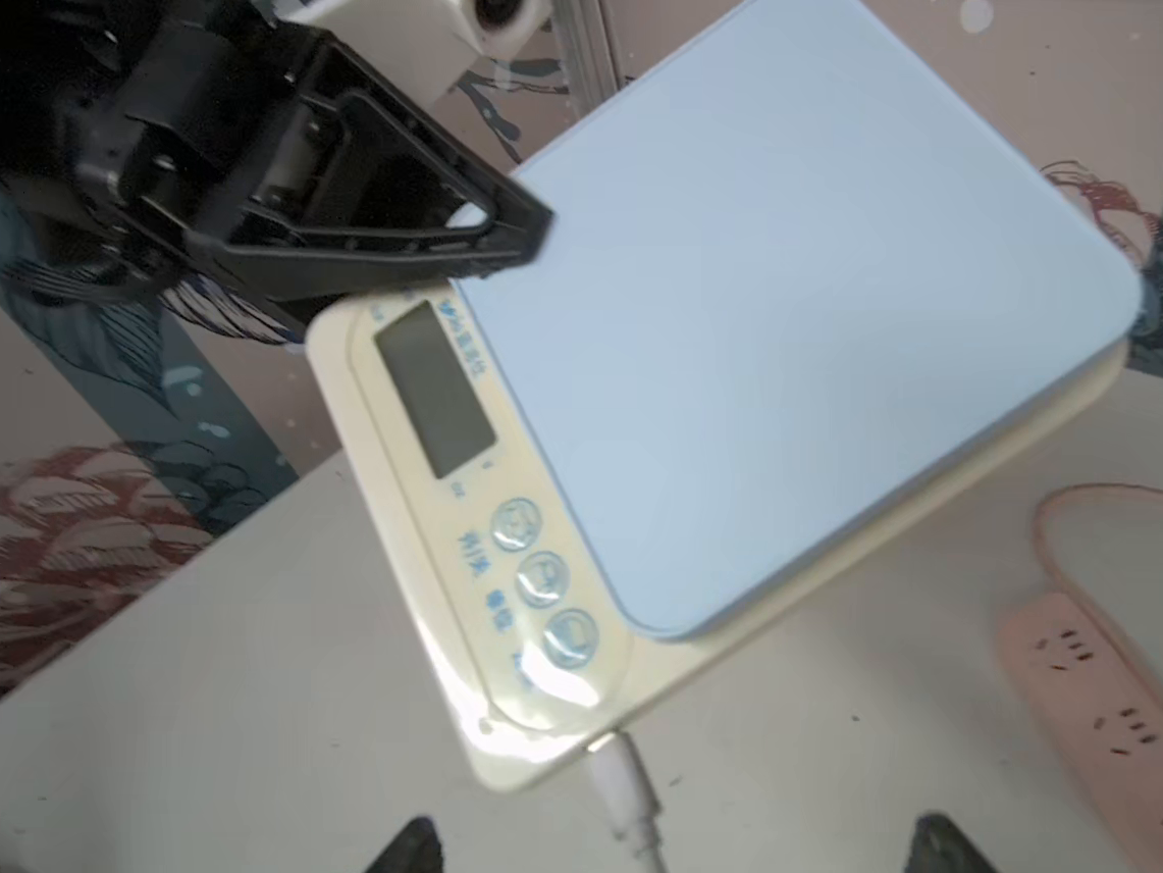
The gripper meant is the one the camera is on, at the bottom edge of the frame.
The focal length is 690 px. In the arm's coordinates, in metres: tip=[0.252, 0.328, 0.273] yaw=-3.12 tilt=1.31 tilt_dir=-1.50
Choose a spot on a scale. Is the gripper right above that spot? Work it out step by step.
Scale: pixel (815, 305)
Going straight down, the gripper lands: below the image
Error right in the image ≈ 0.033 m
Error up in the image ≈ 0.097 m
Image right, in the arm's axes = (cos(yaw), sin(yaw)) = (cos(-3.12), sin(-3.12)) = (-1.000, -0.022)
Image up, in the arm's axes = (-sin(yaw), cos(yaw)) = (0.022, -1.000)
Move = error right × image right + error up × image up = 0.033 × (-1.000, -0.022) + 0.097 × (0.022, -1.000) = (-0.031, -0.098) m
Goal = tip + move = (0.252, 0.328) + (-0.031, -0.098) = (0.221, 0.230) m
Length of the move = √((-0.031)² + (-0.098)²) = 0.103 m
Lined up (within 0.02 m)? 0.103 ≥ 0.02, so no
